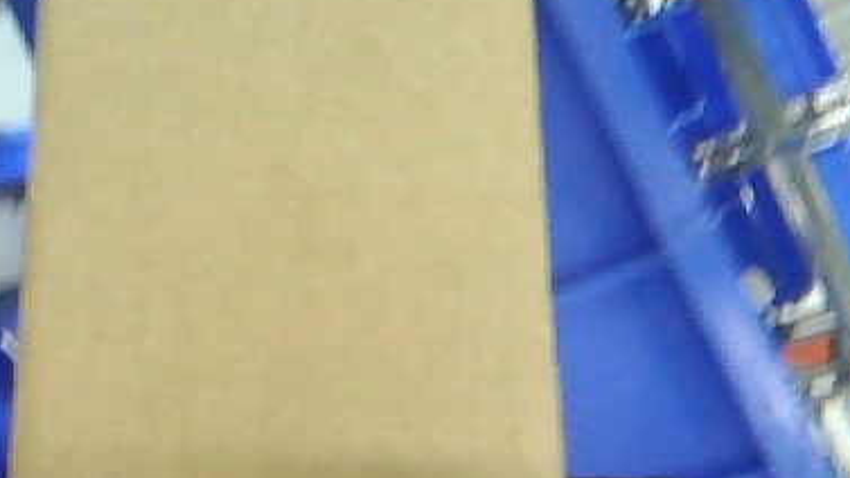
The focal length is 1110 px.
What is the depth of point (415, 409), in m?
0.10
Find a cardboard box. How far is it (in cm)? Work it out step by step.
Position in the image: (282, 314)
Edges: (25, 290), (549, 290)
Size in the image = 549 - 25 = 524 px
True size ≈ 4.7 cm
Depth = focal length · true size / size in the image = 1110 · 4.7 / 524 = 10.0 cm
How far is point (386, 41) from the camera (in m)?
0.10
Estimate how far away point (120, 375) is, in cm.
9.5
